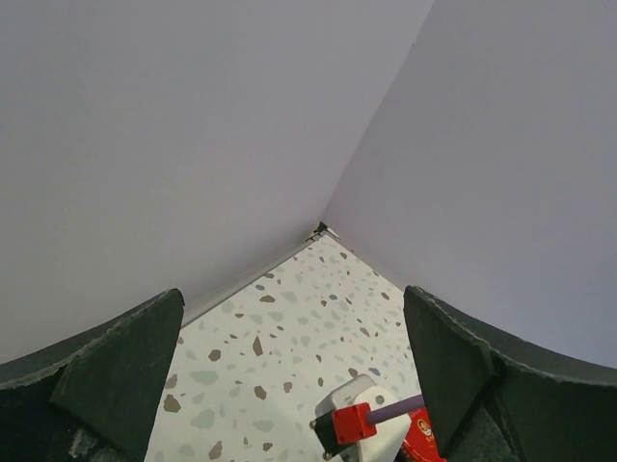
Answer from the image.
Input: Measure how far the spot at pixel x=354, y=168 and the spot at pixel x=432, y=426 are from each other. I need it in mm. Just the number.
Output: 671
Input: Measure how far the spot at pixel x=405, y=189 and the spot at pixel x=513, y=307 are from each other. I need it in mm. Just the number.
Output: 291
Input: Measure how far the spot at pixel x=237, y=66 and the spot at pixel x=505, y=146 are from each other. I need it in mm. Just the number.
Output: 457
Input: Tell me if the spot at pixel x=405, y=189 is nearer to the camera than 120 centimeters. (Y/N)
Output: Y.
